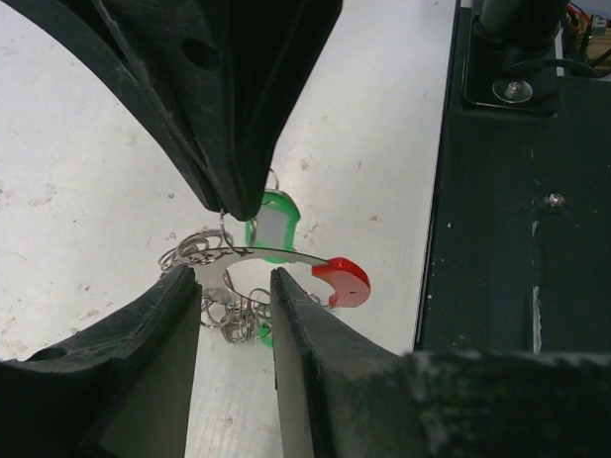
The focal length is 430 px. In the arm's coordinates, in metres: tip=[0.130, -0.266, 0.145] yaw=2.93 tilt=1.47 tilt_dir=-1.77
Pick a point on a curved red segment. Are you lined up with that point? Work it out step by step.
Curved red segment: at (340, 272)
Going straight down, the gripper lands at: (231, 274)
Error right in the image ≈ 0.039 m
Error up in the image ≈ 0.007 m
Image right, in the arm's axes = (cos(yaw), sin(yaw)) = (cos(2.93), sin(2.93)) = (-0.978, 0.210)
Image up, in the arm's axes = (-sin(yaw), cos(yaw)) = (-0.210, -0.978)
Move = error right × image right + error up × image up = 0.039 × (-0.978, 0.210) + 0.007 × (-0.210, -0.978) = (-0.040, 0.001) m
Target = tip + move = (0.130, -0.266) + (-0.040, 0.001) = (0.090, -0.265) m
Distance to move = √((-0.040)² + 0.001²) = 0.040 m
Lined up (within 0.02 m)? 0.040 ≥ 0.02, so no
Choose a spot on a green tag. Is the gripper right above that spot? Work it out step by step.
Green tag: at (270, 229)
Going straight down, the gripper lands at: (231, 274)
Error right in the image ≈ 0.014 m
Error up in the image ≈ 0.021 m
Image right, in the arm's axes = (cos(yaw), sin(yaw)) = (cos(2.93), sin(2.93)) = (-0.978, 0.210)
Image up, in the arm's axes = (-sin(yaw), cos(yaw)) = (-0.210, -0.978)
Move = error right × image right + error up × image up = 0.014 × (-0.978, 0.210) + 0.021 × (-0.210, -0.978) = (-0.018, -0.018) m
Target = tip + move = (0.130, -0.266) + (-0.018, -0.018) = (0.112, -0.284) m
Distance to move = √((-0.018)² + (-0.018)²) = 0.025 m
Lined up (within 0.02 m)? 0.025 ≥ 0.02, so no
